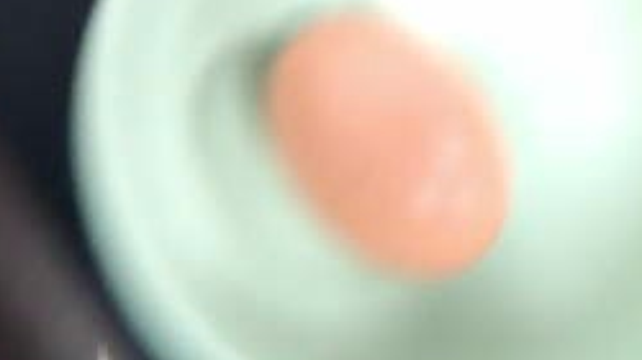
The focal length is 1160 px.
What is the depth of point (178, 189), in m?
0.223
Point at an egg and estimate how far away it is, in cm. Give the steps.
Location: (383, 129)
Opposite edges: (289, 41), (492, 245)
Span in the image = sqrt((492 - 289)^2 + (245 - 41)^2) = 288 px
Real span: about 6.5 cm
Distance = focal length * real span / span in the image = 1160 * 6.5 / 288 = 26.2 cm
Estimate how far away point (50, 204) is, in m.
0.250
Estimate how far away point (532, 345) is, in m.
0.238
